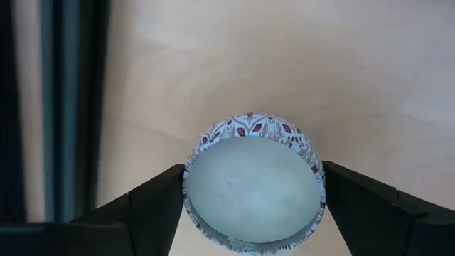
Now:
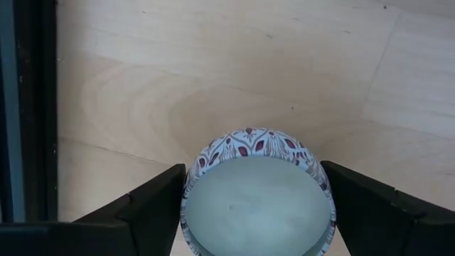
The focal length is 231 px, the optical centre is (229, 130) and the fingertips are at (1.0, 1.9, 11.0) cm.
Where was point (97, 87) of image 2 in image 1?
[142, 69]
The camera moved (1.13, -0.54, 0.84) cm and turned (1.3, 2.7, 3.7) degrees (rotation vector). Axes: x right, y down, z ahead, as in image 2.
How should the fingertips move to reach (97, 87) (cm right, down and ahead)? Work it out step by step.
Match in image 1: (142, 69)
Lens distortion: small
Corrected for the turn = (142, 69) rotated by (-1.3, -2.7, -3.7) degrees = (126, 80)
Parallax in x = 126 − 97 = 29 px
Pixels from centre = 126 − 229 = -103 px
Depth = (focal length × move right − pixels from centre × move ahead) ÷ parallax = (231 × 1.13 − (-103) × 0.84) ÷ 29 = (261.03 − (-86.52)) ÷ 29 = 347.55 ÷ 29 = 12.0 cm
Right of the camera = (x − centre x) × depth ÷ focal length = (97 − 229) × 12.0 ÷ 231 = -6.9 cm
Down from the camera = (y − centre y) × depth ÷ focal length = (87 − 130) × 12.0 ÷ 231 = -2.2 cm
Offset = (right, down, depth) − fingertips = (-6.9, -2.2, 12.0) − (1.0, 1.9, 11.0) = (-7.9, -4.1, 1.0) cm
Between the fingers? no
